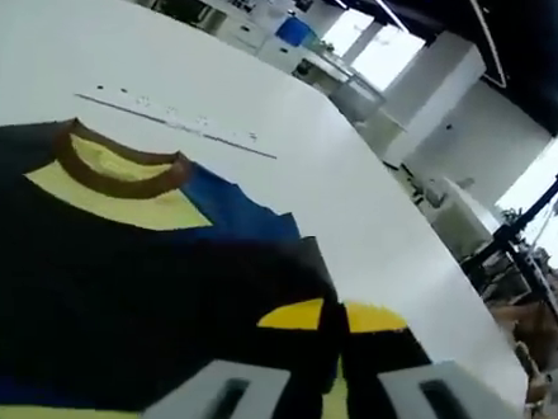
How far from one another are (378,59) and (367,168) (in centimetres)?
569.5

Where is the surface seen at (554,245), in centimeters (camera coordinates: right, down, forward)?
(342.3, 57.0, 199.9)

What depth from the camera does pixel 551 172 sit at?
2.572m

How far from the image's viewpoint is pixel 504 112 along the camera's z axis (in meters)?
3.251

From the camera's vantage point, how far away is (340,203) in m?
0.395

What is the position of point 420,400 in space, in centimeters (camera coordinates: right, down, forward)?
(3.1, 4.8, 4.6)

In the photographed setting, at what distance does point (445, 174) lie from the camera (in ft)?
13.365

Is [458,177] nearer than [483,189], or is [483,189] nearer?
[483,189]

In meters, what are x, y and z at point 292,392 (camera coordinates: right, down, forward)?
(0.001, 0.049, 0.060)

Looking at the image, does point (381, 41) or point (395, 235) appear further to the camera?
point (381, 41)

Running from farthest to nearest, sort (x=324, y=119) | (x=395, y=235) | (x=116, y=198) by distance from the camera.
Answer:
(x=324, y=119), (x=395, y=235), (x=116, y=198)

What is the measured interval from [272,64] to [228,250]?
7.555ft

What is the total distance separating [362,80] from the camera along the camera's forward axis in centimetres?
239.4

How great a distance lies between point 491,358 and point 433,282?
0.637 feet

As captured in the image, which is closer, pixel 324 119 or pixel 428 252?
pixel 428 252

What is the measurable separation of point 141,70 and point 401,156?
14.787ft

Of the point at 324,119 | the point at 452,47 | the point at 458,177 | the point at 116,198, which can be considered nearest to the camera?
the point at 116,198

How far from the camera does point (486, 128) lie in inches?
138.35

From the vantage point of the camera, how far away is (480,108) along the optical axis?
3605 mm

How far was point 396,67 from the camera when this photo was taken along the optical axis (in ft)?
15.031

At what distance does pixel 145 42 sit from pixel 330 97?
2359mm

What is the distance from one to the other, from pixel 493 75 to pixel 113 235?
5520 millimetres

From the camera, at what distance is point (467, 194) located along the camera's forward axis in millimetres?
2128
